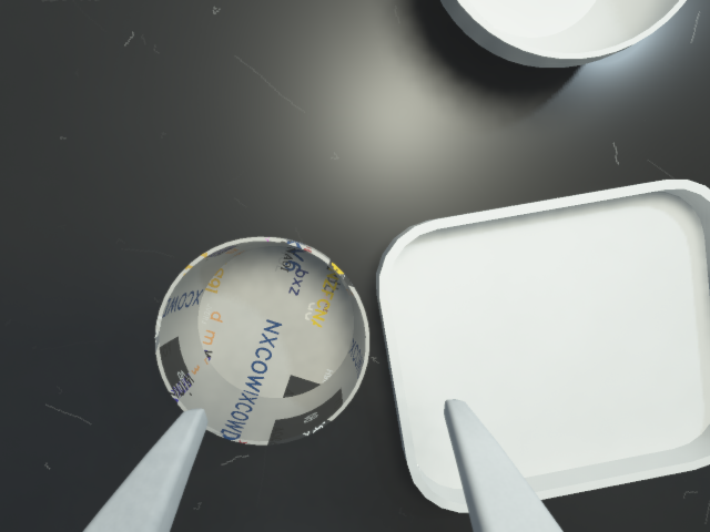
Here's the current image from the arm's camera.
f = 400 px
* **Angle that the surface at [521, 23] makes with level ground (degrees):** 0
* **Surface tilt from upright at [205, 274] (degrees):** 8
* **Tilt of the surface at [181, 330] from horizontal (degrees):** 84
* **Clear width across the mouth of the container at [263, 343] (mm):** 81
